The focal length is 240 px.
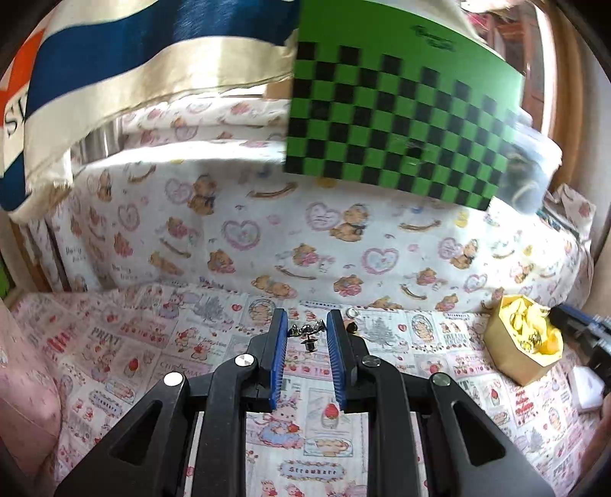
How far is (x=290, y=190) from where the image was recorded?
180 mm

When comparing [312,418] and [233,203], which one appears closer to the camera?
[312,418]

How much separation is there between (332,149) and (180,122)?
230 mm

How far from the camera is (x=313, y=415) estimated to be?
0.143 meters

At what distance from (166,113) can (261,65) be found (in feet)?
0.573

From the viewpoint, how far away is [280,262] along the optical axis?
220 mm

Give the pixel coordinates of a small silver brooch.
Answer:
(306, 330)

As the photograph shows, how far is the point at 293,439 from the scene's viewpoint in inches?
4.95

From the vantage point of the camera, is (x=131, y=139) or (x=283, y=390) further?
(x=131, y=139)

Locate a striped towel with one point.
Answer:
[115, 69]

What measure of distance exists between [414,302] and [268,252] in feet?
0.570

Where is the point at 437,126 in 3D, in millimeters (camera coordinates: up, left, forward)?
(85, -88, 120)

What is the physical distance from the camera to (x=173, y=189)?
7.19 inches

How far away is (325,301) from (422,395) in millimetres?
189

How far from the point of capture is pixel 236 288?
244 mm

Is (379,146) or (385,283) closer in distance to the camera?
(379,146)

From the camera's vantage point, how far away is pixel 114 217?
19.6 cm

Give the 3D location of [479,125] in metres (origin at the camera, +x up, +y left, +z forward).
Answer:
(0.092, -0.124, 0.112)

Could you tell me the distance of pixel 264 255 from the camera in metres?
0.216
